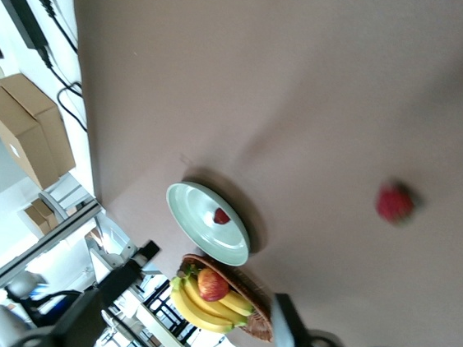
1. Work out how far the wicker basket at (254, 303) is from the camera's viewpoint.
About 0.655m.
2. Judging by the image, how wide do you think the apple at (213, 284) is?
About 0.070m.
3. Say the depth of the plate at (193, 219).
About 0.633m.
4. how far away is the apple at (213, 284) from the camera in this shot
About 0.673m.
